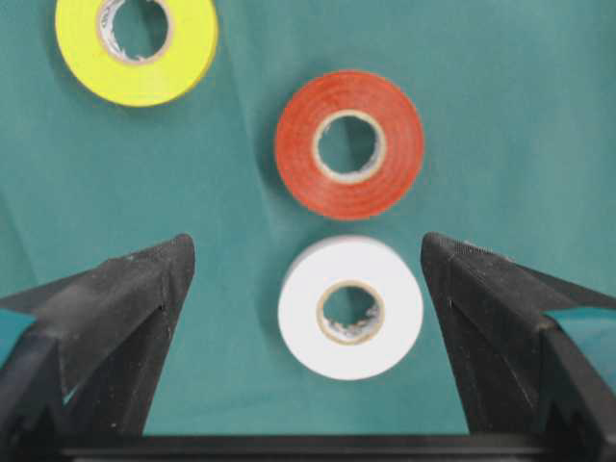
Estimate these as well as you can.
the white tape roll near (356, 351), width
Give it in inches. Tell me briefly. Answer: Looks like 3 inches.
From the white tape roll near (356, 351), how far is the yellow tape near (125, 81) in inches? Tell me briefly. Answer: About 7 inches.
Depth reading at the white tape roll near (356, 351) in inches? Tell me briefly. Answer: Estimated at 13 inches.
